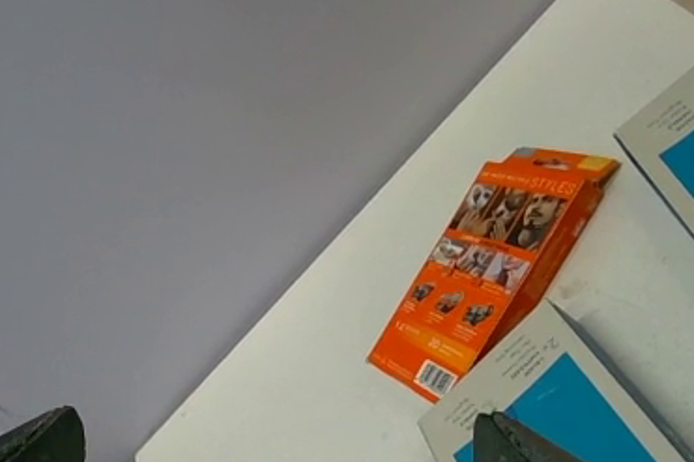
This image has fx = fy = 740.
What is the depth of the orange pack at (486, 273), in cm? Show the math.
Physical size ≈ 19.5 cm
Edges: (416, 389), (560, 153)
Apparent size = √((560 - 416)² + (389 - 153)²) = 276 px
Distance = focal length · physical size / apparent size = 740 · 19.5 / 276 = 52.3 cm
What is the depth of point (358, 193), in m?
0.69
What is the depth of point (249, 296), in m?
0.74
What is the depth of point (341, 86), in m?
0.62
